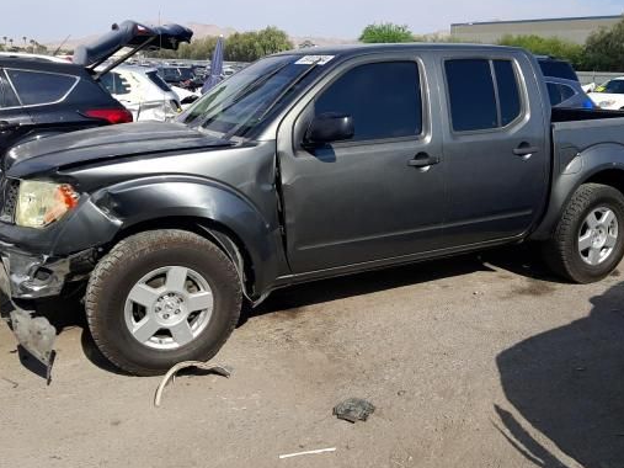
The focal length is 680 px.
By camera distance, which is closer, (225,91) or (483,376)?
(483,376)

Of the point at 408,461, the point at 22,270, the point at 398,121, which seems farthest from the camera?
the point at 398,121

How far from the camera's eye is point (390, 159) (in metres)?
4.40

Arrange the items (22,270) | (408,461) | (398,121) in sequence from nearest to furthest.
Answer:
(408,461), (22,270), (398,121)

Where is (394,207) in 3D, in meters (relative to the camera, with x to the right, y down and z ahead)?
(0.54, -0.17, 4.48)

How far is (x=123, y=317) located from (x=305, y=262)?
116 cm

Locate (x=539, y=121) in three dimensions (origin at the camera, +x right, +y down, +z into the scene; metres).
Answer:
(1.68, -0.83, 4.98)

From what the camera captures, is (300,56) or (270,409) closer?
(270,409)

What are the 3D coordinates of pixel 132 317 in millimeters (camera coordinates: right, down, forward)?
(-985, 455, 3794)

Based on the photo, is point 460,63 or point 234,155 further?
point 460,63

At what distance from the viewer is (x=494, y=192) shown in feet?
15.9

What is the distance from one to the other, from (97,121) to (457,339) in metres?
4.25

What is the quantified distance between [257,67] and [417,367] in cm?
248

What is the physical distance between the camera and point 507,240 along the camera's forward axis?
512 cm

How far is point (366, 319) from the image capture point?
473cm

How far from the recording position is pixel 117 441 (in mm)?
3305

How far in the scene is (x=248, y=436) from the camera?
3347mm

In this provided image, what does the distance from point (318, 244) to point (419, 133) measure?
1.04 meters

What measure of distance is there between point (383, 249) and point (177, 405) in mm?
1697

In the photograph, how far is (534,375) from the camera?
3957 mm

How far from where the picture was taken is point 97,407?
3611 millimetres

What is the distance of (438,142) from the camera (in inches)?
180

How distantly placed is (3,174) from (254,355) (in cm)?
189
